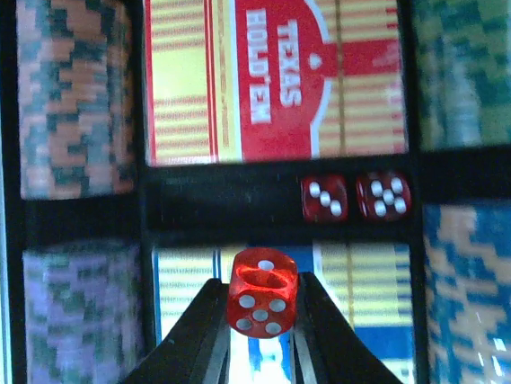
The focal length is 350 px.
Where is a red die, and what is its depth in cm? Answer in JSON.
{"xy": [260, 308], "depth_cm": 8.0}
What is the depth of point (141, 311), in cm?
12.9
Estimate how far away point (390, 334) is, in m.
0.118
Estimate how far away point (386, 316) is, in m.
0.119
